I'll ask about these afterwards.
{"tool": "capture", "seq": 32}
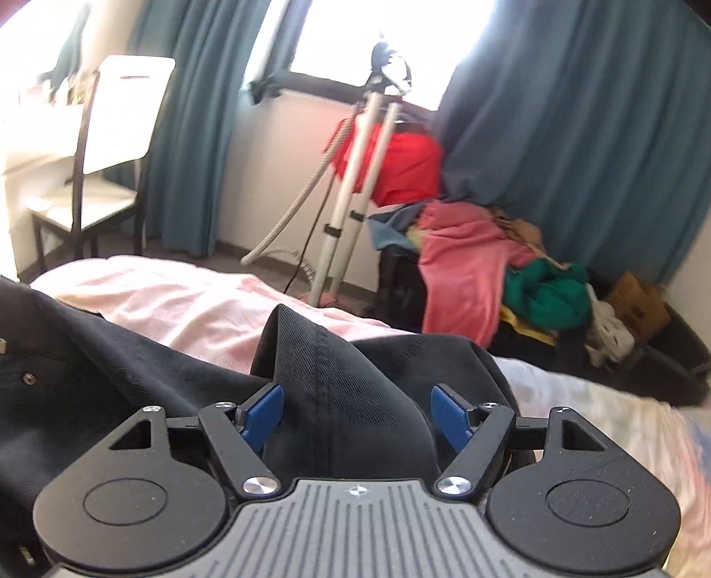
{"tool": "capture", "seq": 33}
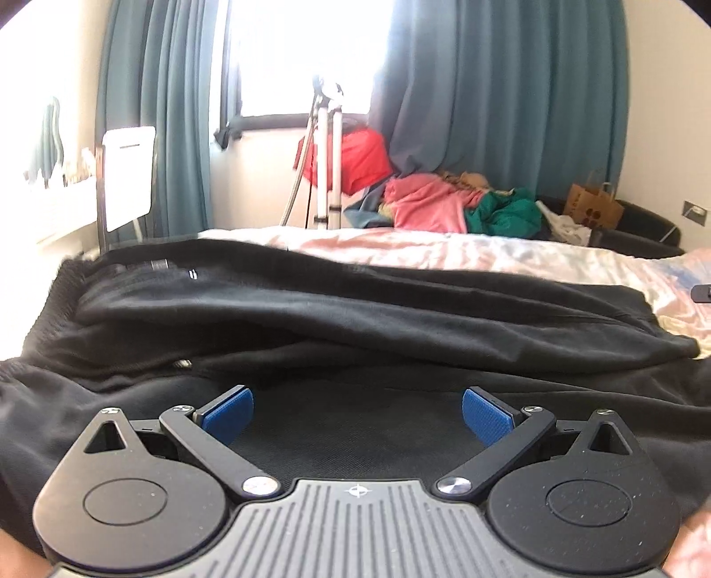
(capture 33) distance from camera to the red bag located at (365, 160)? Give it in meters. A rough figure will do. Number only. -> 1.2
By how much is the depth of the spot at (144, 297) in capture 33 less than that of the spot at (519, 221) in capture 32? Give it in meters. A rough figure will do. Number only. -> 0.9
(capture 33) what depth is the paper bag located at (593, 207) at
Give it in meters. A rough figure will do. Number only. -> 1.4
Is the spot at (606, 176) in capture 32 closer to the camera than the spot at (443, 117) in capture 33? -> Yep
